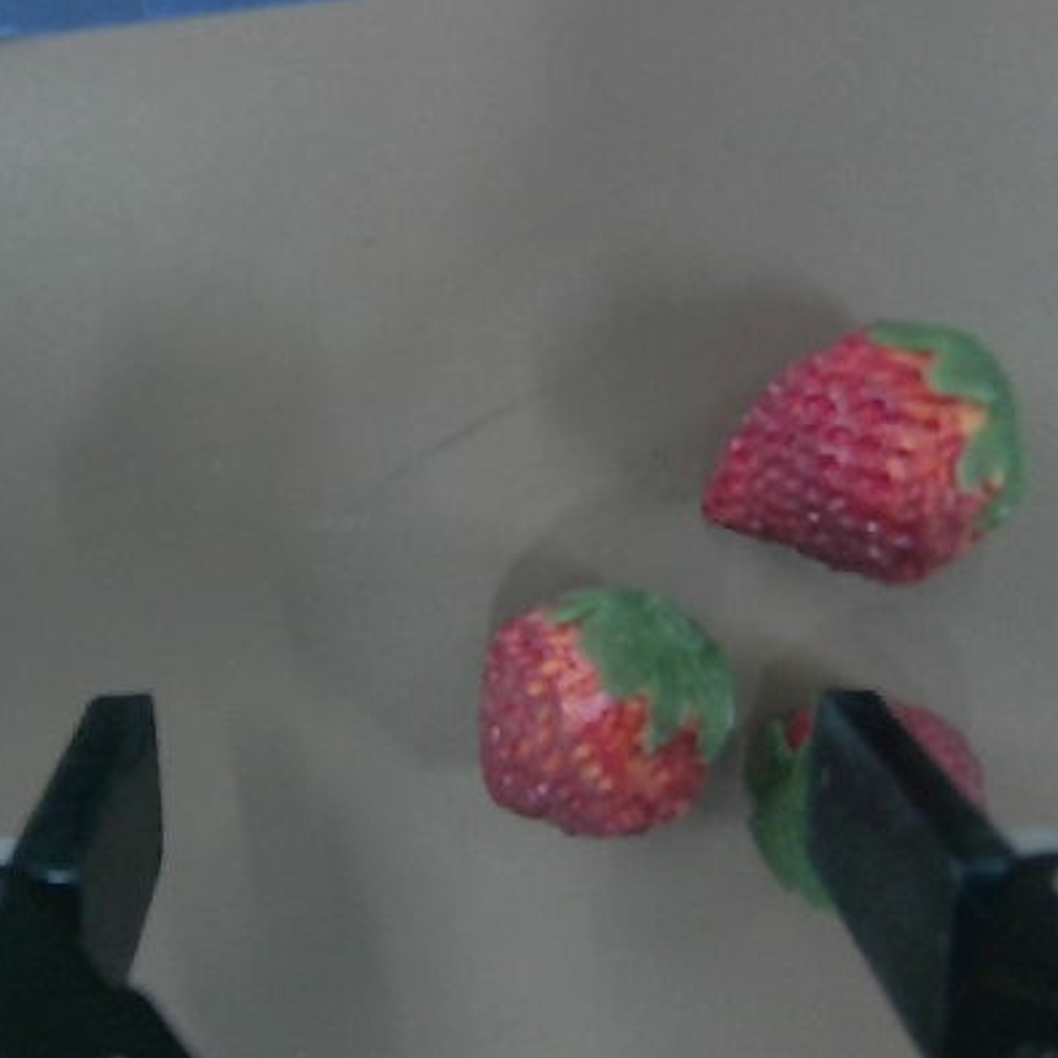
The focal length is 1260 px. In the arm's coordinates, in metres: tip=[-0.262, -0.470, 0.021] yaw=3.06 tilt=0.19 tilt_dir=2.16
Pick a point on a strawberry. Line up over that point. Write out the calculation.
Strawberry: at (874, 460)
Spot straight below the gripper: (480, 737)
Error right in the picture ≈ 0.045 m
Error up in the picture ≈ 0.039 m
Picture right, in the arm's axes = (cos(yaw), sin(yaw)) = (cos(3.06), sin(3.06)) = (-0.997, 0.082)
Picture up, in the arm's axes = (-sin(yaw), cos(yaw)) = (-0.082, -0.997)
Move = error right × picture right + error up × picture up = 0.045 × (-0.997, 0.082) + 0.039 × (-0.082, -0.997) = (-0.048, -0.035) m
New position = tip + move = (-0.262, -0.470) + (-0.048, -0.035) = (-0.310, -0.505) m
Distance to move = √((-0.048)² + (-0.035)²) = 0.059 m
Lined up to begin with (within 0.02 m)? 0.059 ≥ 0.02, so no
